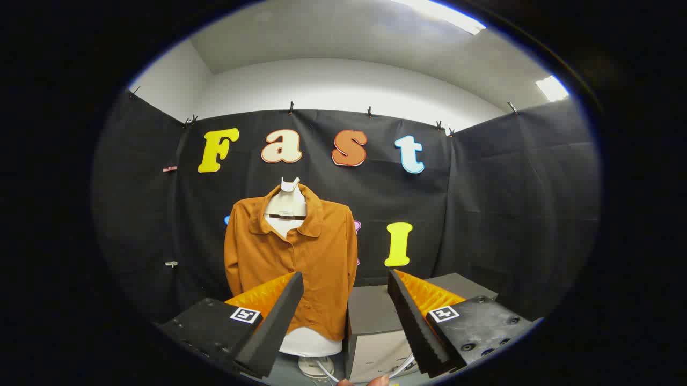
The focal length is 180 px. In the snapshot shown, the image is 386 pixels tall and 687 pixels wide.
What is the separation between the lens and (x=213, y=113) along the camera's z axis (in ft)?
2.745

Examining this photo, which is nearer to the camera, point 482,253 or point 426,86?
point 482,253

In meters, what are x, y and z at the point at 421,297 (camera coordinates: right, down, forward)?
(0.048, 0.073, 0.090)

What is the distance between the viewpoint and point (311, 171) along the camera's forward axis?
922 mm

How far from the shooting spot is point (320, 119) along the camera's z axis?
952mm

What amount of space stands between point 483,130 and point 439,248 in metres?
1.000

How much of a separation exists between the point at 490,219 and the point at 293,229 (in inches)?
41.82

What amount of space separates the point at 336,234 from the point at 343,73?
1.369m

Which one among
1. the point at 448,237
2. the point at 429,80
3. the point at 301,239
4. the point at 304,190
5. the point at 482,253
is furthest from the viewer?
the point at 429,80

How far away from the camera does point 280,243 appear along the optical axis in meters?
0.476

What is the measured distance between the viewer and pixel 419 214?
1.024 metres

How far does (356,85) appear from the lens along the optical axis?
40.90 inches

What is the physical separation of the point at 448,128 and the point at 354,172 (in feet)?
3.032

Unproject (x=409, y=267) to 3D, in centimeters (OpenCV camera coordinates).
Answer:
(40.0, 49.4, 100.6)

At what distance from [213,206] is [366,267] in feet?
3.166

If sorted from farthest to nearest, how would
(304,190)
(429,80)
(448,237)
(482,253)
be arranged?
1. (429,80)
2. (448,237)
3. (482,253)
4. (304,190)

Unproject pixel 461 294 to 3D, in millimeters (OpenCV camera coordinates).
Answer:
(428, 405, 464)

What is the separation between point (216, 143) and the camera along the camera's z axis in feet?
2.595

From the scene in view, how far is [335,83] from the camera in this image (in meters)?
1.012

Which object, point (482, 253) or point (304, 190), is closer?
point (304, 190)

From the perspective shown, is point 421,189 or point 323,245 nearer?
point 323,245

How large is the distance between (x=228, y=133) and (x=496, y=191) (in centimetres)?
166.4

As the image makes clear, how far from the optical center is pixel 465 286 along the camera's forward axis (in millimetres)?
512
